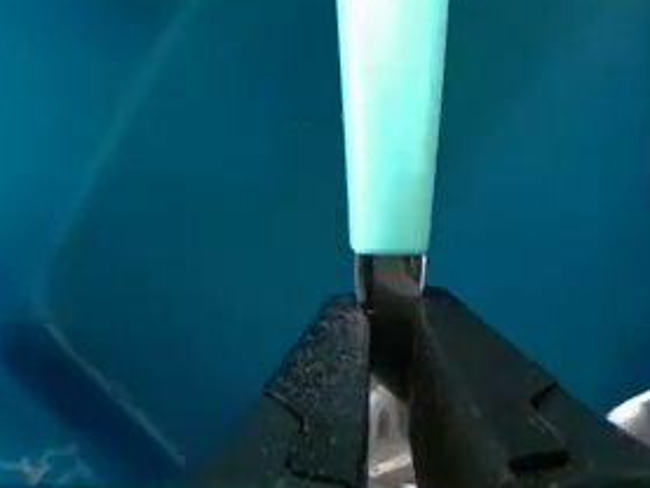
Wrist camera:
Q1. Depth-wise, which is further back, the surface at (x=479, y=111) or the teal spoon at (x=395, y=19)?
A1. The surface at (x=479, y=111).

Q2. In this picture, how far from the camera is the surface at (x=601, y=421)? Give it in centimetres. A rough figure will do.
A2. 7 cm.

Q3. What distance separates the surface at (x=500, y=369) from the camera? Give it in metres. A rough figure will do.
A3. 0.08 m.

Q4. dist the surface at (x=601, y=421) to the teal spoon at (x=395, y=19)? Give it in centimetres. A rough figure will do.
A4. 5 cm.

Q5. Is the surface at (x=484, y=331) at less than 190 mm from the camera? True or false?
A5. True.

